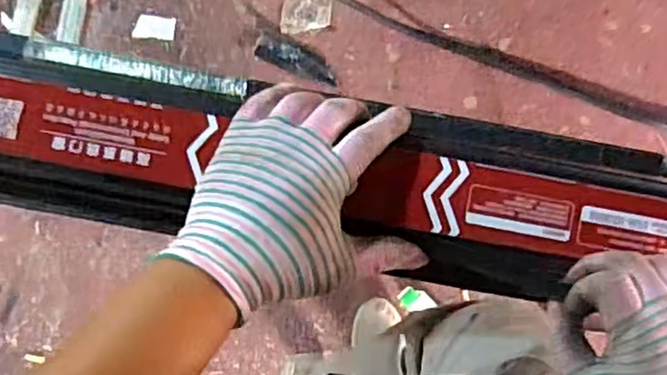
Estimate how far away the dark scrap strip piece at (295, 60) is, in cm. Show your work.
Endpoints: (256, 42), (336, 78)
Real size ≈ 18.4 cm
Size in pixels = √((336 - 256)² + (78 - 42)²) = 88 px
Focal length ≈ 690 px
Distance from the camera = focal length × real size / size in pixels = 690 × 18.4 / 88 = 144.3 cm
